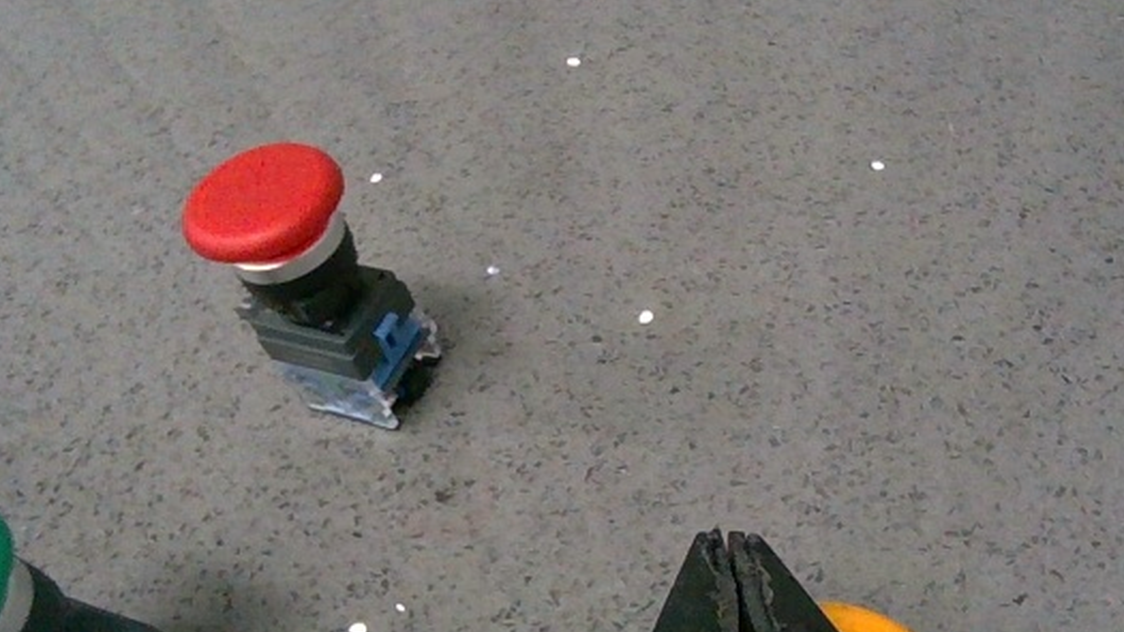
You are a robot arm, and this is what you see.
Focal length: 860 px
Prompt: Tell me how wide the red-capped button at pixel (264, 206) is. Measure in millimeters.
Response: 37 millimeters.

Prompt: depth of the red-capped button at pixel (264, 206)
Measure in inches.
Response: 7.9 inches.

